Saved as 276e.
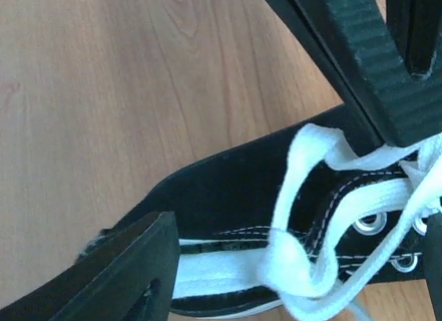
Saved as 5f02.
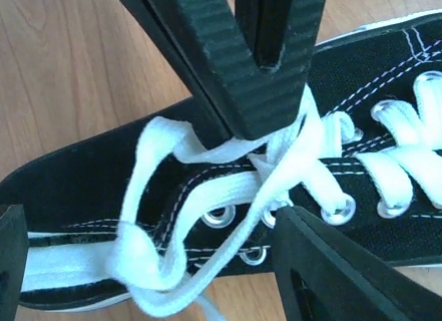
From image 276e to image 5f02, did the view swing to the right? yes
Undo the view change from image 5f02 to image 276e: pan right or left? right
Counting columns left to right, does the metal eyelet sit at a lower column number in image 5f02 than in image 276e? yes
